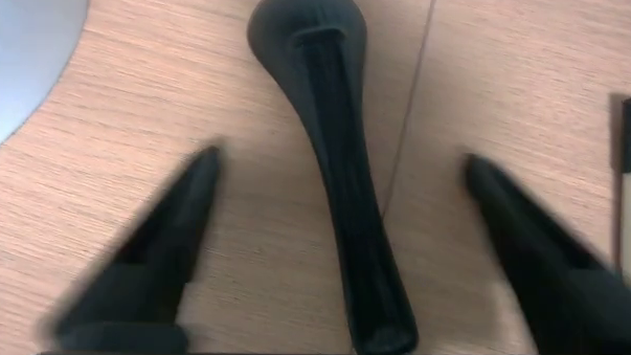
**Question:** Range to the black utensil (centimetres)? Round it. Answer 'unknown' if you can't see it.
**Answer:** 14cm

